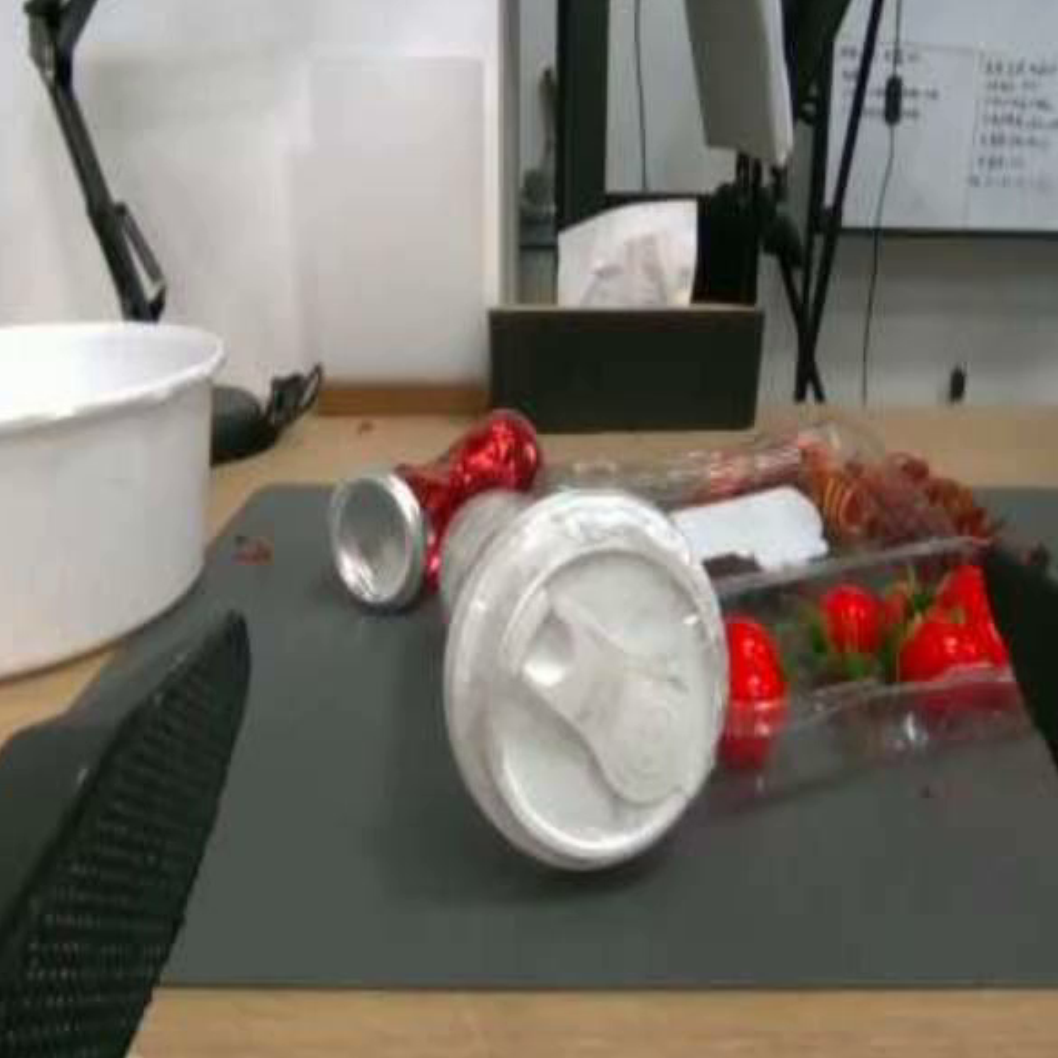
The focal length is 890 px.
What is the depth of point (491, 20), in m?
0.79
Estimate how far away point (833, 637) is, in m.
0.39
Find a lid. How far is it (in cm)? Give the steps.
Pixel: (588, 673)
Endpoints: (444, 679), (726, 679)
Apparent span = 726 - 444 = 282 px
Physical span: about 8.8 cm
Depth = focal length * physical span / apparent span = 890 * 8.8 / 282 = 27.8 cm
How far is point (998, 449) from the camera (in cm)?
71.7
